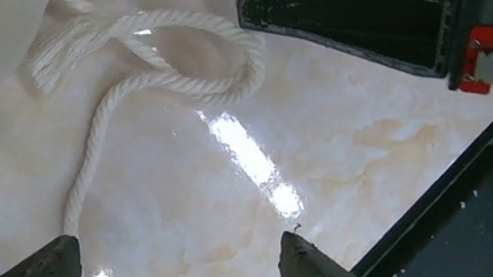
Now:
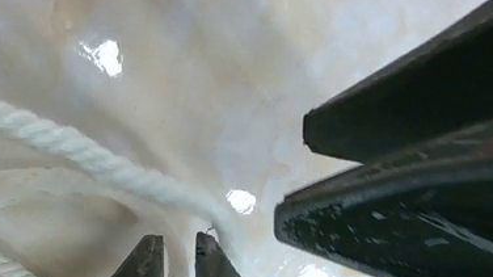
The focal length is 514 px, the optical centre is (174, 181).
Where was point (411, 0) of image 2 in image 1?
out of view
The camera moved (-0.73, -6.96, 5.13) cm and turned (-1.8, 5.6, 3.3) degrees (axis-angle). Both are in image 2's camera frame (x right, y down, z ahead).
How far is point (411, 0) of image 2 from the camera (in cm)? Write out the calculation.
Match in image 1: out of view, so can't triangulate
Depth by eye: about 21.1 cm
